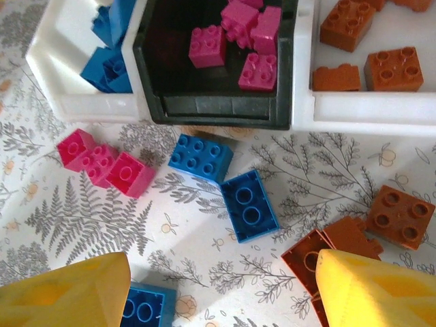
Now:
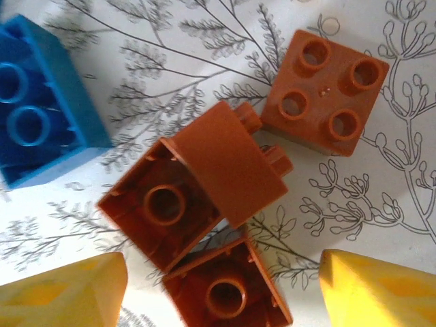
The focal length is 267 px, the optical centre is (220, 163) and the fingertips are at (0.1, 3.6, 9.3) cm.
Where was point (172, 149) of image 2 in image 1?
[321, 234]
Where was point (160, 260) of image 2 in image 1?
[310, 290]
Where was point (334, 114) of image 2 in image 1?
[404, 227]
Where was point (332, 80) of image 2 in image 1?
[403, 211]
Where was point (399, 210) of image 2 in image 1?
out of view
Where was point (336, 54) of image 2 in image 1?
[404, 199]
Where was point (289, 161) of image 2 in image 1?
[382, 248]
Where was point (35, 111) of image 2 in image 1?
[255, 209]
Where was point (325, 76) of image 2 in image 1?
[399, 208]
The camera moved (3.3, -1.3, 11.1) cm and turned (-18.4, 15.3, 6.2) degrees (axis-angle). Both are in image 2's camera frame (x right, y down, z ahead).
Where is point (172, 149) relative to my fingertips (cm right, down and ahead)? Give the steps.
Match in image 1: (321, 234)
Lens distortion: small
With the camera's turn undone = (321, 234) rotated by (18.4, -15.3, -6.2) degrees = (245, 138)
Disparity in x = 245 − 172 = 73 px
Pixels from centre = 245 − 220 = 25 px
Depth = (focal length × move right − pixels from centre × move ahead) ÷ disparity = (267 × 3.3 − 25 × 11.1) ÷ 73 = (881.1 − 277.5) ÷ 73 = 603.6 ÷ 73 = 8.3 cm
Right of the camera = (x − centre x) × depth ÷ focal length = (172 − 220) × 8.3 ÷ 267 = -1.5 cm
Down from the camera = (y − centre y) × depth ÷ focal length = (149 − 163) × 8.3 ÷ 267 = -0.4 cm
Offset = (right, down, depth) − fingertips = (-1.5, -0.4, 8.3) − (0.1, 3.6, 9.3) = (-1.6, -4.0, -1.0) cm
Between the fingers? no
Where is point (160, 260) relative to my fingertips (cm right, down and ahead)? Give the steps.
Match in image 1: (310, 290)
Lens distortion: small
With the camera's turn undone = (310, 290) rotated by (18.4, -15.3, -6.2) degrees = (238, 187)
Disparity in x = 238 − 160 = 78 px
Pixels from centre = 238 − 220 = 18 px
Depth = (focal length × move right − pixels from centre × move ahead) ÷ disparity = (267 × 3.3 − 18 × 11.1) ÷ 78 = (881.1 − 199.8) ÷ 78 = 681.3 ÷ 78 = 8.7 cm
Right of the camera = (x − centre x) × depth ÷ focal length = (160 − 220) × 8.7 ÷ 267 = -2.0 cm
Down from the camera = (y − centre y) × depth ÷ focal length = (260 − 163) × 8.7 ÷ 267 = 3.2 cm
Offset = (right, down, depth) − fingertips = (-2.0, 3.2, 8.7) − (0.1, 3.6, 9.3) = (-2.1, -0.4, -0.6) cm
Between the fingers? maybe
